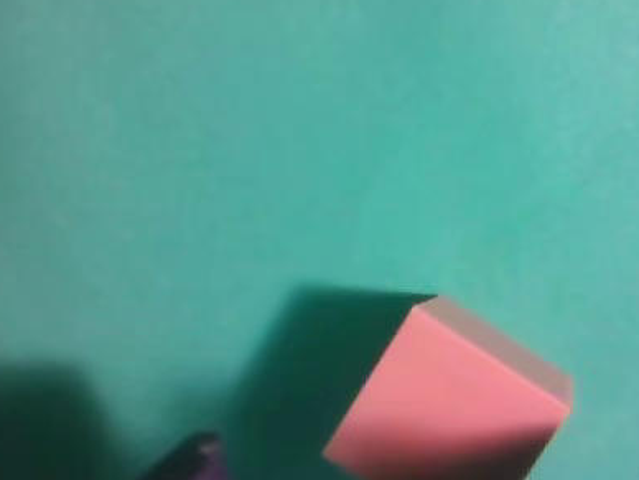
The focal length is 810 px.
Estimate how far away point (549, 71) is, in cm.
15.9
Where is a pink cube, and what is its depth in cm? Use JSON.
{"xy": [458, 409], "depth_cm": 13.1}
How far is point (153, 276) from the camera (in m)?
0.176
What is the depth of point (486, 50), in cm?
16.2
